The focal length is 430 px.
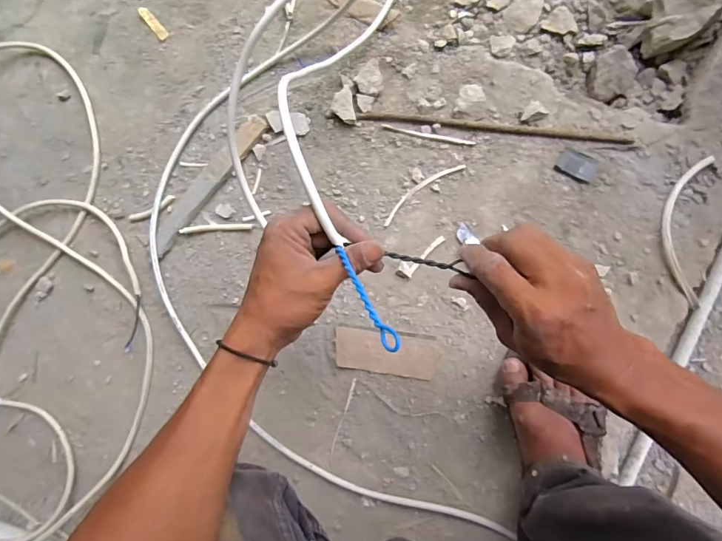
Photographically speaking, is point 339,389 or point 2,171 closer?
point 339,389

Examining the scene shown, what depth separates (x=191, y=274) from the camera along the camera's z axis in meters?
0.638

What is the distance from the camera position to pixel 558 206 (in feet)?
1.884

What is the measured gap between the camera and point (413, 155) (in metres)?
0.590

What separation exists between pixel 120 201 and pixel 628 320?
735 millimetres

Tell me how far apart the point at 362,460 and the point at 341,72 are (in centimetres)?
54.4

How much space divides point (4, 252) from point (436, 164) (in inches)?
27.61

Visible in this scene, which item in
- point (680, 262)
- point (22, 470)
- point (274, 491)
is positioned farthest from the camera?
point (22, 470)

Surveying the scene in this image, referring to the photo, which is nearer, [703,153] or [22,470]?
[703,153]

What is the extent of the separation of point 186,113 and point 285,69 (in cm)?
16.7

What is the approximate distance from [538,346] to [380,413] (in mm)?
346

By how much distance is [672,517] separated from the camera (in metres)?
0.272

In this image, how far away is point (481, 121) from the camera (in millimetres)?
572

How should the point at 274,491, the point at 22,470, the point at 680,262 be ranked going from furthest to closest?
1. the point at 22,470
2. the point at 680,262
3. the point at 274,491

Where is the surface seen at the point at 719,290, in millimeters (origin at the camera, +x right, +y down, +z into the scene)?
(479, 27, 587)

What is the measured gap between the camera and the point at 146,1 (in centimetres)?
62.9

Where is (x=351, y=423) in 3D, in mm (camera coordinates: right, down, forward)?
(-14, 214, 606)

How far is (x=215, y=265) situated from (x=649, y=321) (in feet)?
1.954

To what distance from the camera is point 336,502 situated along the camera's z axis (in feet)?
1.990

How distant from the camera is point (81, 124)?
654 millimetres

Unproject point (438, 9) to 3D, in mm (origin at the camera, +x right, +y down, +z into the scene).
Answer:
(106, -360, 584)

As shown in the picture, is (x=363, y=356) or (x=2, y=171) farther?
(x=2, y=171)

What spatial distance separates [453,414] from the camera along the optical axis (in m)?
0.594
